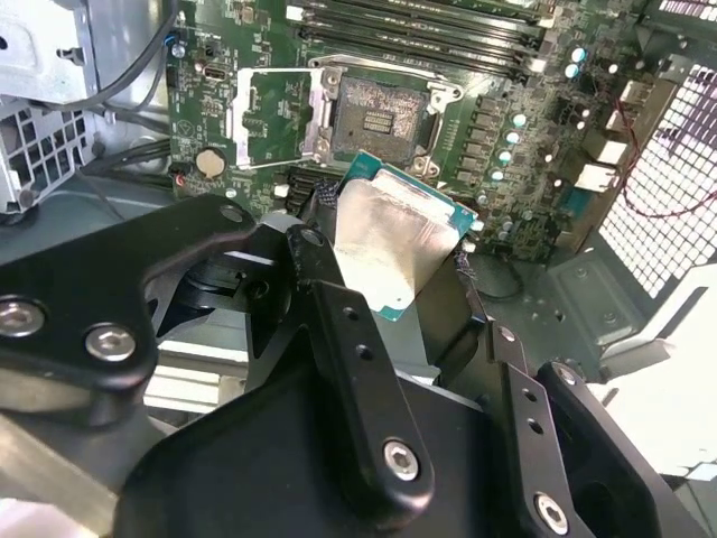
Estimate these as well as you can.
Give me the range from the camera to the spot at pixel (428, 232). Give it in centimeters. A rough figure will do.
14 cm

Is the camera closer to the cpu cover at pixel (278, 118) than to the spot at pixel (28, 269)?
nope

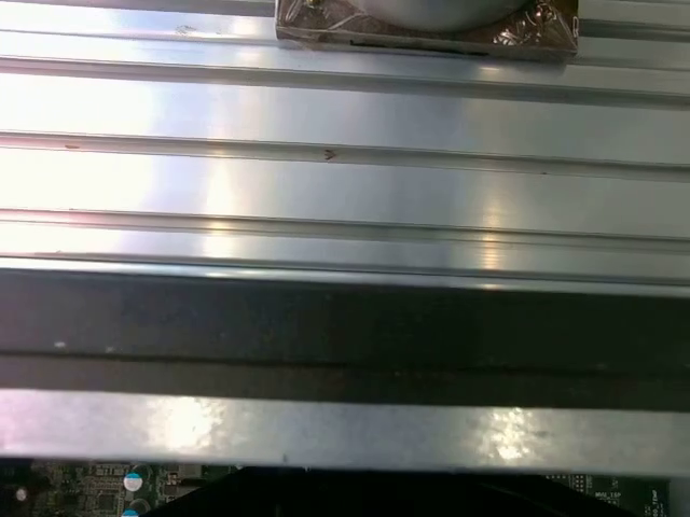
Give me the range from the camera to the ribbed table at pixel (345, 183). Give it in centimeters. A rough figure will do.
22 cm

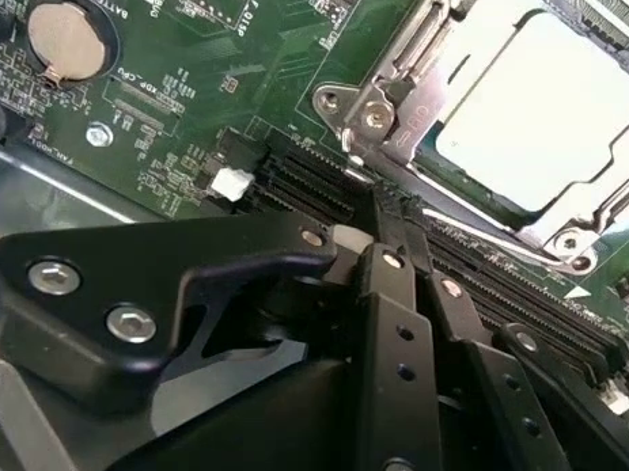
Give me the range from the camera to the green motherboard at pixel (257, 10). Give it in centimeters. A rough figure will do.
14 cm

